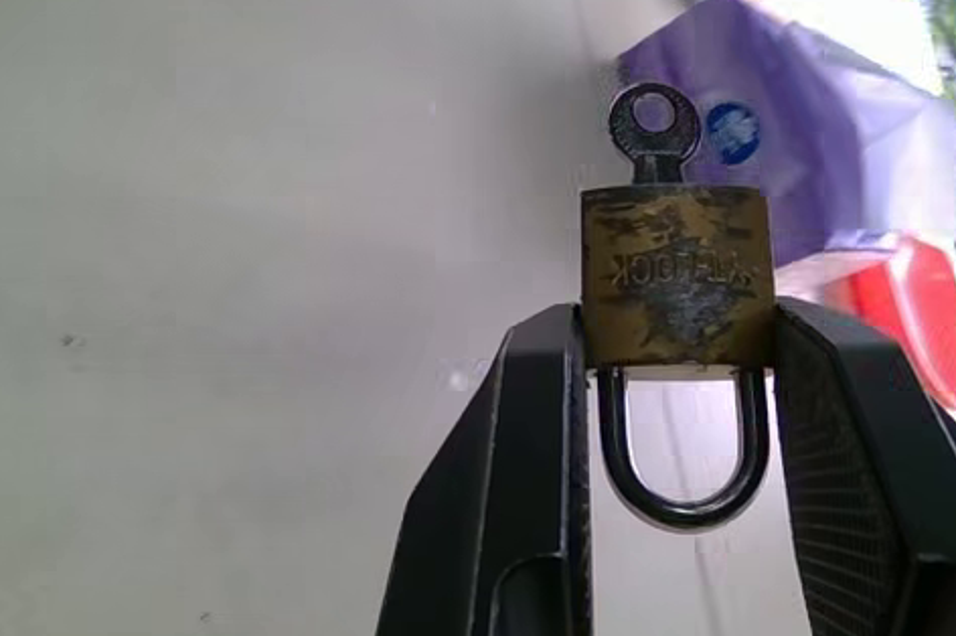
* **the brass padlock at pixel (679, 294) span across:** 0.023 m
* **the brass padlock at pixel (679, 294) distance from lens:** 0.096 m
